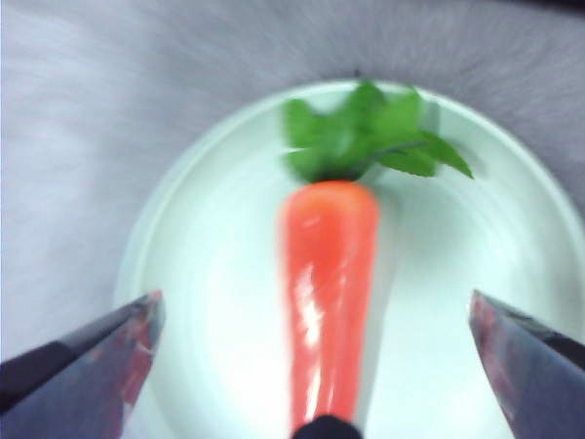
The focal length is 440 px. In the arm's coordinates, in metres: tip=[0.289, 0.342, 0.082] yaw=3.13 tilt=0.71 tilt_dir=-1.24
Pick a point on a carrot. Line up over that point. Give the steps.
Carrot: pixel (330, 276)
Spot straight below the gripper: (360, 317)
Offset right in the picture ~ -0.006 m
Offset up in the picture ~ 0.014 m
Picture right, in the arm's axes = (cos(yaw), sin(yaw)) = (cos(3.13), sin(3.13)) = (-1.000, 0.012)
Picture up, in the arm's axes = (-sin(yaw), cos(yaw)) = (-0.012, -1.000)
Move = offset right * picture right + offset up * picture up = -0.006 * (-1.000, 0.012) + 0.014 * (-0.012, -1.000) = (0.006, -0.014) m
Target = tip + move = (0.289, 0.342) + (0.006, -0.014) = (0.295, 0.328) m
Distance to move = sqrt(0.006**2 + (-0.014)**2) = 0.015 m
Lined up to begin with (within 0.02 m)? 0.015 < 0.02, so yes
